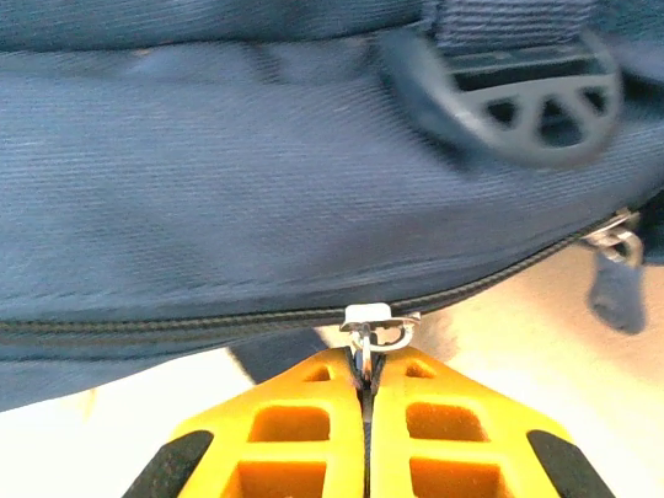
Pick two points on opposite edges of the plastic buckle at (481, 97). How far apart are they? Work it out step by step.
True size: about 3.1 cm
Opposite edges: (400, 96), (621, 101)
Size in pixels = sqrt((621 - 400)^2 + (101 - 96)^2) = 221 px
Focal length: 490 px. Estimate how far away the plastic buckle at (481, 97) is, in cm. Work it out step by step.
Distance from the camera = focal length * true size / size in pixels = 490 * 3.1 / 221 = 6.9 cm
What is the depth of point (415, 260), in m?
0.07
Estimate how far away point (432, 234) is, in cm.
6.8
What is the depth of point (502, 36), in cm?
6.8
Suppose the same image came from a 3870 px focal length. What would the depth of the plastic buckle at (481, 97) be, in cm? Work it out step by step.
Distance from the camera = focal length * true size / size in pixels = 3870 * 3.1 / 221 = 54.3 cm
